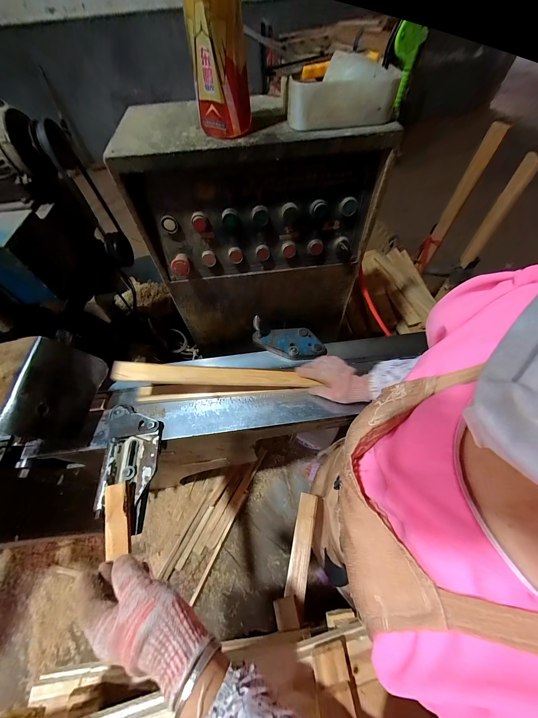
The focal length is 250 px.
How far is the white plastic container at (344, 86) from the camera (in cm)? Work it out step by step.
Opposite edges: (288, 90), (398, 90)
Real size ≈ 16.8 cm
Apparent size = 398 − 288 = 110 px
Depth = focal length × real size ÷ apparent size = 250 × 16.8 ÷ 110 = 38.2 cm
